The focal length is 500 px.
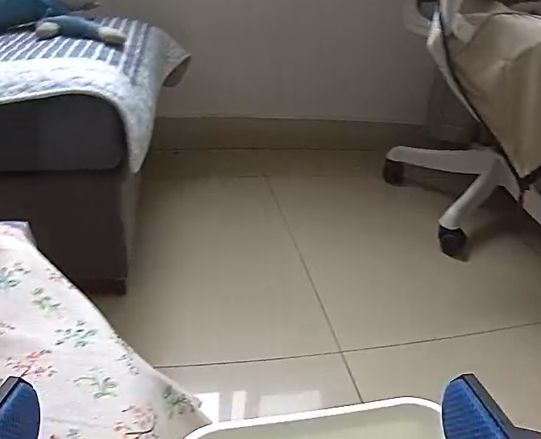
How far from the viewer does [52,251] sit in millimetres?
731

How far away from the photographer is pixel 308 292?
34.38 inches

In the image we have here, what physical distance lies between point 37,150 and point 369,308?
0.598 m

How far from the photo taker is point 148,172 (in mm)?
1200

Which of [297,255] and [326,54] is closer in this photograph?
[297,255]

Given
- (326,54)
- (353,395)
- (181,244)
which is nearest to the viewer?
(353,395)

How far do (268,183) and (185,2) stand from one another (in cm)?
49.8

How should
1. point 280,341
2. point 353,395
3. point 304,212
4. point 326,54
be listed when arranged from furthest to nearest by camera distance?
point 326,54 > point 304,212 > point 280,341 > point 353,395

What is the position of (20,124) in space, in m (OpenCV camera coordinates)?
(-0.331, -0.131, 0.598)

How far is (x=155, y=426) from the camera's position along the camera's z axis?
344 millimetres

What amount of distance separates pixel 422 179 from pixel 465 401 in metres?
1.283

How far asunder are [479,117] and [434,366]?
428 millimetres

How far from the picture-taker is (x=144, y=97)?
0.740 meters

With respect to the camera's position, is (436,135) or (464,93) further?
(436,135)

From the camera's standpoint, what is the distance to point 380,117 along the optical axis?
1423 millimetres

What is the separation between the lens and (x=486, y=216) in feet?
3.887

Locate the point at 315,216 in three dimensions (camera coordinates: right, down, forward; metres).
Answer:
(0.100, -0.007, 1.100)

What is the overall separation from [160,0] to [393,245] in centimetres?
79.4

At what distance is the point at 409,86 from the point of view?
4.545 ft

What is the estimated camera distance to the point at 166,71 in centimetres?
102.6

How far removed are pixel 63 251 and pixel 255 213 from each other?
458 mm

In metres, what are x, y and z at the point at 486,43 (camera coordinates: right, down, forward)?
(0.375, -0.308, 0.768)

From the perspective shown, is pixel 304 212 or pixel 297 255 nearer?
pixel 297 255
